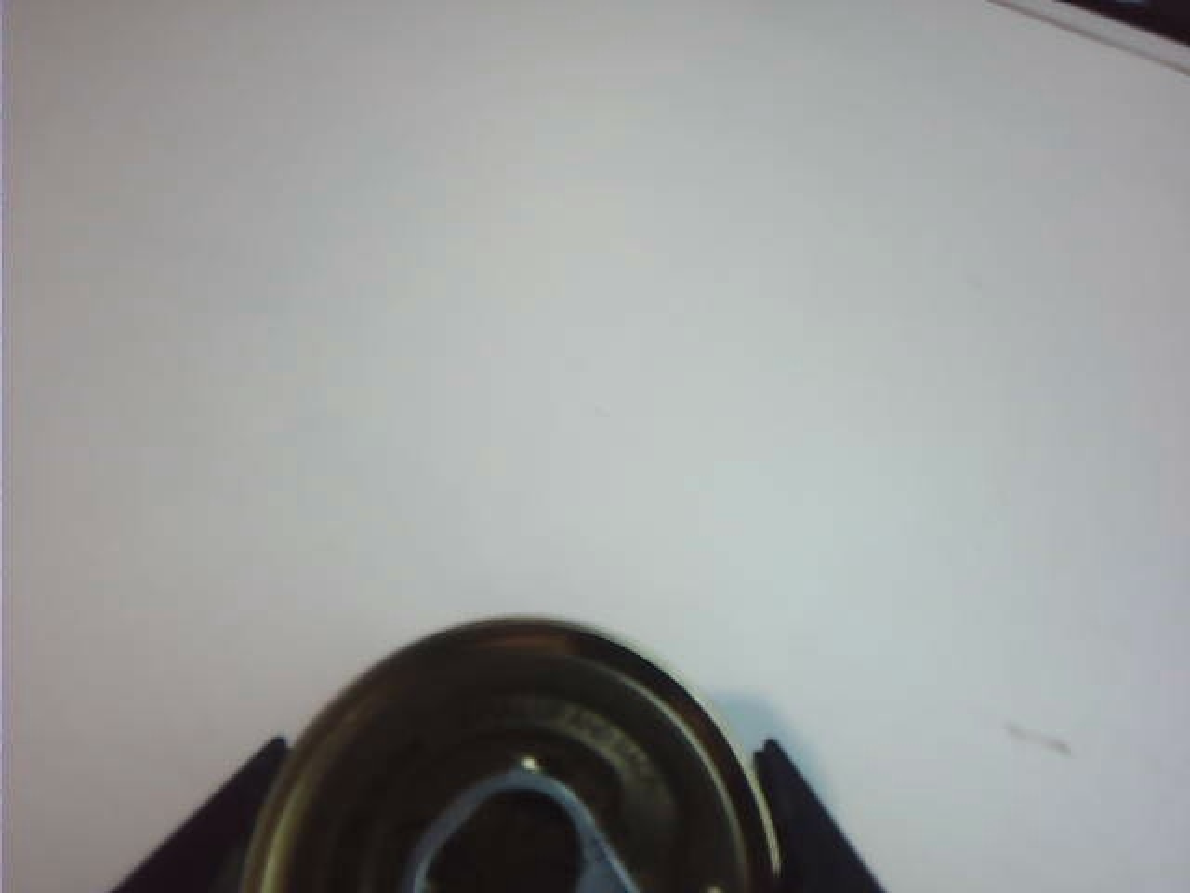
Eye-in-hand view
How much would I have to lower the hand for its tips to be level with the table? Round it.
Around 4 inches
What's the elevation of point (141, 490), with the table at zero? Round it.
Around 0 inches
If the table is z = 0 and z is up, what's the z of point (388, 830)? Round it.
Around 4 inches
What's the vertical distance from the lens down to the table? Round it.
Around 8 inches
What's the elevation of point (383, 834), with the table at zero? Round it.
Around 4 inches
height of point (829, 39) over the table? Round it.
Around 0 inches
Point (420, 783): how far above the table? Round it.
Around 4 inches
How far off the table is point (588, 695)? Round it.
Around 4 inches
